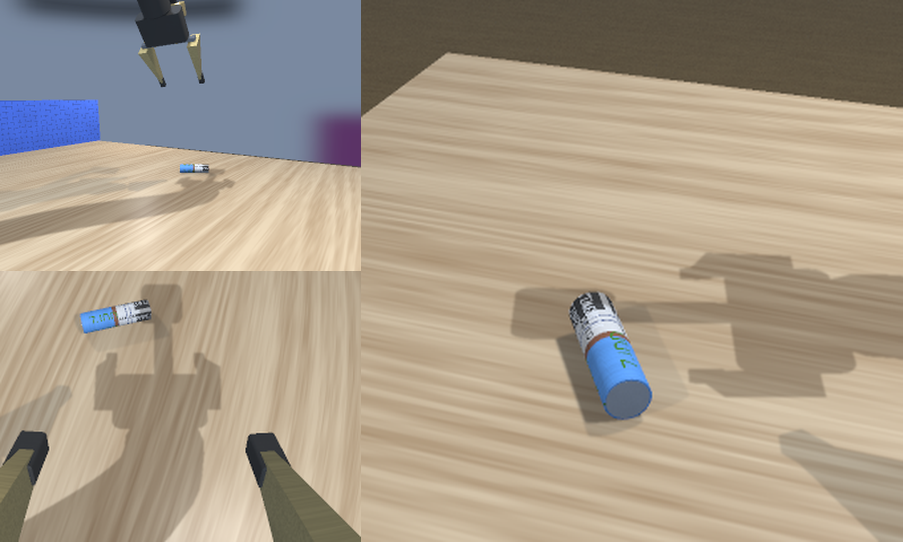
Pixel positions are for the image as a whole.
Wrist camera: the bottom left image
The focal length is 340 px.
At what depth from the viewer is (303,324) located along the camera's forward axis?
0.364 m

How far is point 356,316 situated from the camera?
0.378m

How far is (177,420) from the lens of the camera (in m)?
0.320

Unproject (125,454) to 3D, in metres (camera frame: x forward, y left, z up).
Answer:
(0.306, 0.049, -0.045)

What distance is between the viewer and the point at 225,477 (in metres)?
0.313

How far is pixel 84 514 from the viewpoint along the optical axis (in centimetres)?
28.8

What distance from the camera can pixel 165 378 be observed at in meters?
0.328

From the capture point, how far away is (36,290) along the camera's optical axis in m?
0.331

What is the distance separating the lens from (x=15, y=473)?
0.080 meters

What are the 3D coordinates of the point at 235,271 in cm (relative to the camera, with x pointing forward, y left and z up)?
(36.9, -6.7, 15.5)

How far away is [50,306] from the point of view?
0.329 metres

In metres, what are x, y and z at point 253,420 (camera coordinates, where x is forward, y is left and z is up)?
(0.330, -0.072, -0.015)
